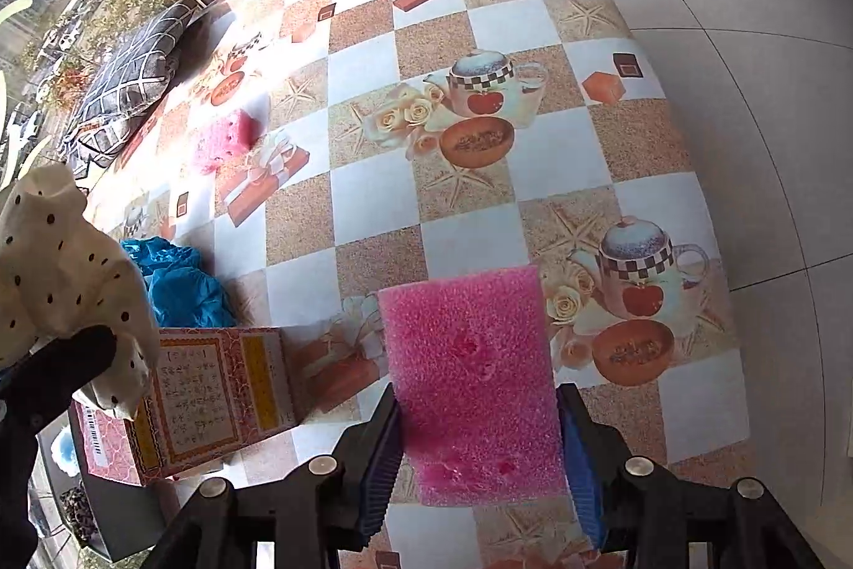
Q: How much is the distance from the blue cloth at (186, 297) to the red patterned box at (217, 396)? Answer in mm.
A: 117 millimetres.
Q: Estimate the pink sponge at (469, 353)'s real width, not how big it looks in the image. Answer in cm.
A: 4.5 centimetres.
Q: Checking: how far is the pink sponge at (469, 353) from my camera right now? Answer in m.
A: 0.106 metres.
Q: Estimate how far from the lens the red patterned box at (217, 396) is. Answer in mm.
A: 182 millimetres.
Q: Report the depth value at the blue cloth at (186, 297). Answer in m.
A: 0.242 metres.
